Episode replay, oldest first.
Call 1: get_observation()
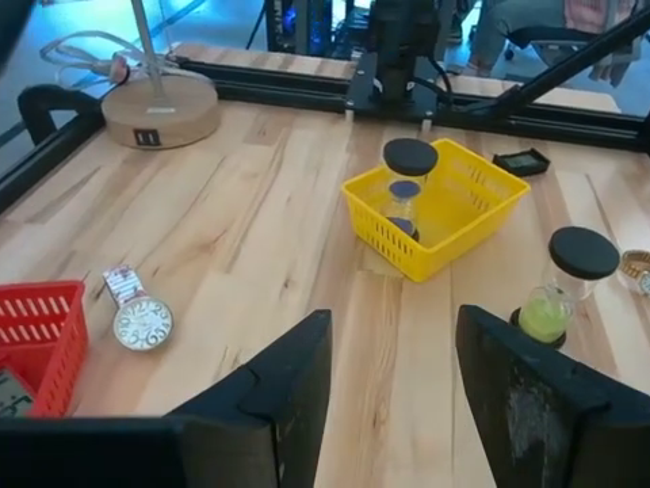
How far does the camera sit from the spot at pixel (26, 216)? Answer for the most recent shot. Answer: 45.7 centimeters
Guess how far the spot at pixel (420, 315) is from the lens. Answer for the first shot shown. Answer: 37.0 centimeters
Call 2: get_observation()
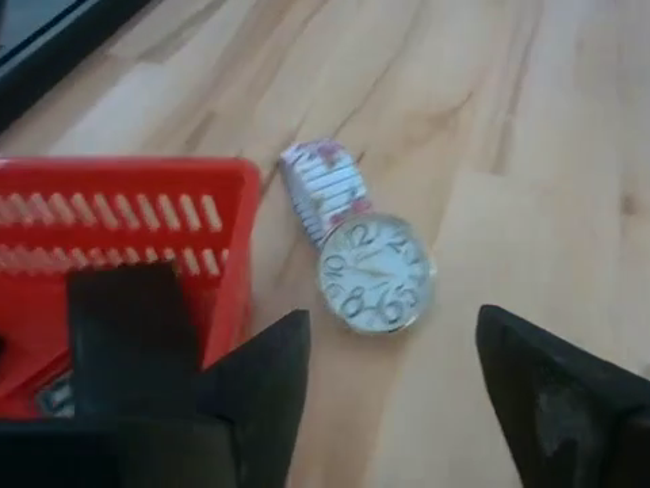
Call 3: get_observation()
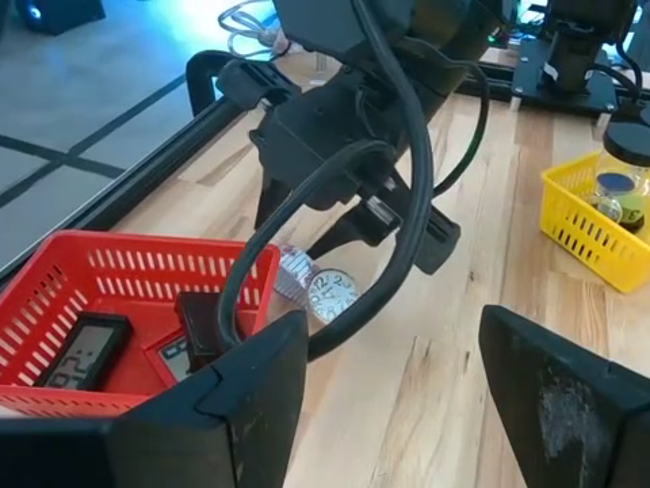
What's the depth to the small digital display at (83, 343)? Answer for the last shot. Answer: 28.5 centimeters
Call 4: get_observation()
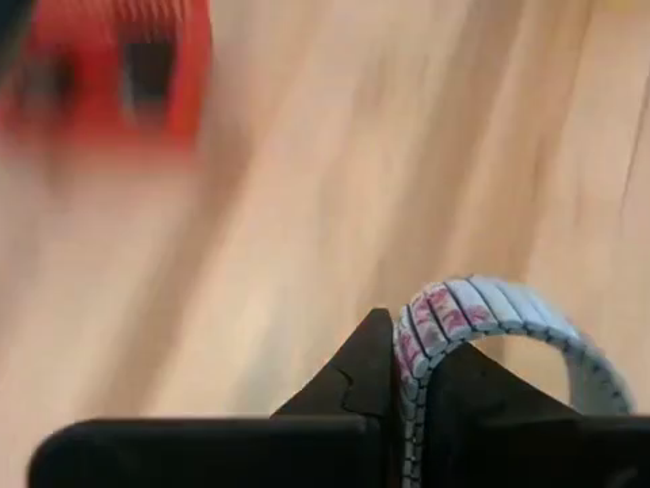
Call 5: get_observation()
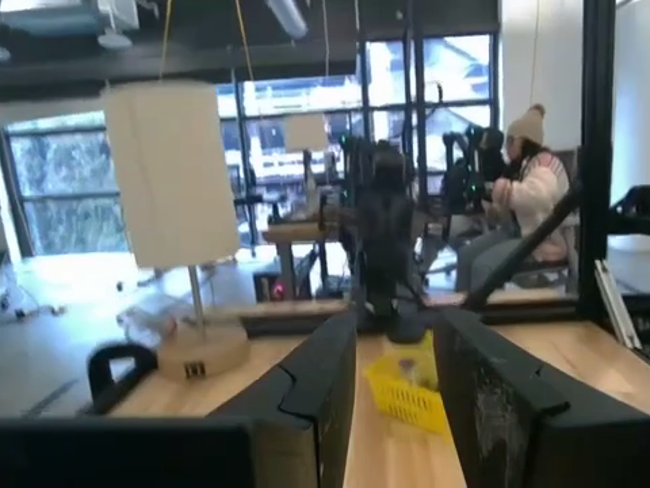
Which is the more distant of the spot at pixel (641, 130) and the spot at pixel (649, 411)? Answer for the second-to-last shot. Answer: the spot at pixel (641, 130)
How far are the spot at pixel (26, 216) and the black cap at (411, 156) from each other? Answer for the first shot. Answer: 38.3 centimeters
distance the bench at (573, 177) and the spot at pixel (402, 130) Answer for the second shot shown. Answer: 8.1 centimeters
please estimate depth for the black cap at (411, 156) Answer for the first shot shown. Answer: 36.2 centimeters
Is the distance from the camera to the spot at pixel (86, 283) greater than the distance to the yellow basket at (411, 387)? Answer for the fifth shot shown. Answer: yes
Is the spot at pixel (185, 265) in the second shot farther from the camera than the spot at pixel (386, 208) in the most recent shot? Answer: no
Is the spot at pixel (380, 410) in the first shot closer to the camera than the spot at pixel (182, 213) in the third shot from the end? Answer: yes
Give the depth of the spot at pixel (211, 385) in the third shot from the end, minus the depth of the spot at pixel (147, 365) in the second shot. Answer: -6.2 centimeters
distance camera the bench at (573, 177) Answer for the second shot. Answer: 18.8 centimeters
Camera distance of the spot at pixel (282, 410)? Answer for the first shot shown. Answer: 6.1 centimeters
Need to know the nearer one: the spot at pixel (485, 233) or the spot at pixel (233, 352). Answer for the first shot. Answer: the spot at pixel (233, 352)
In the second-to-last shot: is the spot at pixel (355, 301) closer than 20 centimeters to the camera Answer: no
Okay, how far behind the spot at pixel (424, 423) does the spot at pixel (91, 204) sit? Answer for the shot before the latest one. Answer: 21.4 centimeters
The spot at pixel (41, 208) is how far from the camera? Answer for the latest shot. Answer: 473.2 centimeters
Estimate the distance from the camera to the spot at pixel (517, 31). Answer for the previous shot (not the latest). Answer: 29.6 centimeters
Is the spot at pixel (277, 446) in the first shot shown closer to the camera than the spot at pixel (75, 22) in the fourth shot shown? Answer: yes
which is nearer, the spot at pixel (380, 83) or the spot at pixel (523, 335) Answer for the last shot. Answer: the spot at pixel (523, 335)
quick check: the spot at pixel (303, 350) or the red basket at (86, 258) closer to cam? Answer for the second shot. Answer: the spot at pixel (303, 350)
